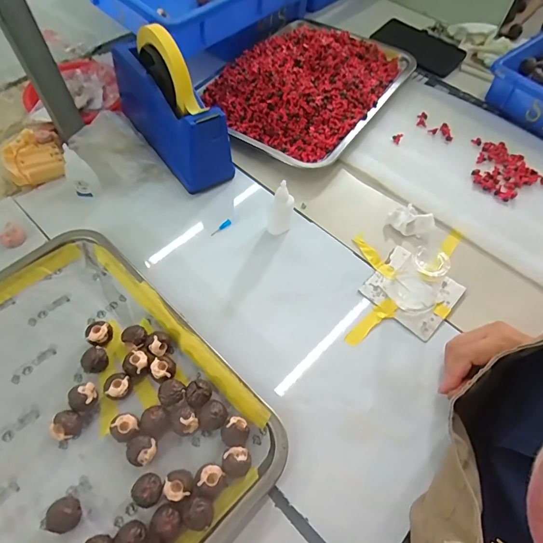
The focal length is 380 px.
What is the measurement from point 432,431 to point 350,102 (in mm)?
457

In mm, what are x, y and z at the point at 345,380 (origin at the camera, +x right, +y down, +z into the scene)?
(75, 112, 387)

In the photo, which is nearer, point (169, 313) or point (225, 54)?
point (169, 313)

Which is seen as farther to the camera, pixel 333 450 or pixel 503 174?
pixel 503 174

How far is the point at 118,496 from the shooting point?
0.32m

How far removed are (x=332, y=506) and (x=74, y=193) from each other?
1.528 ft

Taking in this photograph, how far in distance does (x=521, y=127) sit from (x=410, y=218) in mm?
307

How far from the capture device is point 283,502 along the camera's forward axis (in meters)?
0.33

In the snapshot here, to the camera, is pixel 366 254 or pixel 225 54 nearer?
pixel 366 254

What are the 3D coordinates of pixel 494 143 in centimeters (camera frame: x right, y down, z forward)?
(33.6, -19.3, 57.2)

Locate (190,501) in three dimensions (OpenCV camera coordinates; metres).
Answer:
(-0.066, 0.188, 0.309)

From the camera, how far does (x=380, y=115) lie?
0.58 metres

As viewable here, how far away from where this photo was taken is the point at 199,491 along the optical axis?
31.4cm

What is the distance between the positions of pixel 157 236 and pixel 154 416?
22.5cm

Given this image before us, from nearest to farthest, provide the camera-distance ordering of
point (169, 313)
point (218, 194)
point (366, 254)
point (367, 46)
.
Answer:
point (169, 313), point (366, 254), point (218, 194), point (367, 46)

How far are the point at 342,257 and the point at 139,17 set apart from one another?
0.45m

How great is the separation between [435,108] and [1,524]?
0.74 m

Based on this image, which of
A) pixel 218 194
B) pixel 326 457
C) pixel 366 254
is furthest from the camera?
pixel 218 194

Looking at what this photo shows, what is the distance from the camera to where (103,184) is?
1.627 feet

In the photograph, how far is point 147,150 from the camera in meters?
0.51

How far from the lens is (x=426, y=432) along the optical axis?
36.2 centimetres

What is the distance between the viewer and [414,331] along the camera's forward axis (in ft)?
1.36

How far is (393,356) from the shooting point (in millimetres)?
400
